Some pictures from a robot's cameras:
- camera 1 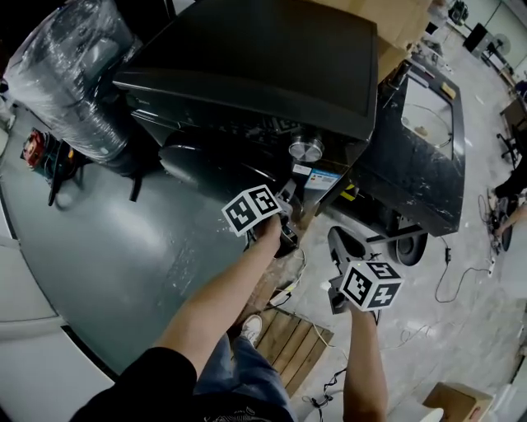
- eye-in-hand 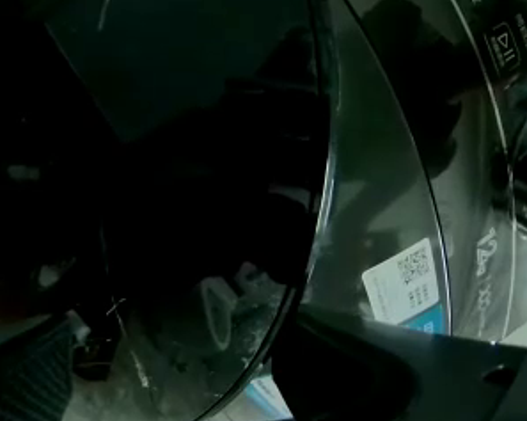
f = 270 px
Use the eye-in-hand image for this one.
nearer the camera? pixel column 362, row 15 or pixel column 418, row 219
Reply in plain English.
Pixel column 362, row 15, by the look of it.
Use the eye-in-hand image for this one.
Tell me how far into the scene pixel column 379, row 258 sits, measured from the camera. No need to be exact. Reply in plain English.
Pixel column 379, row 258 sits about 114 millimetres away.
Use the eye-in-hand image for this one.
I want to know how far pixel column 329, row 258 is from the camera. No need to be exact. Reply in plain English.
Maybe 113 millimetres.
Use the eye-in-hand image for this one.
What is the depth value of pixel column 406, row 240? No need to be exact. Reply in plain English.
The camera is 112 millimetres from pixel column 406, row 240.
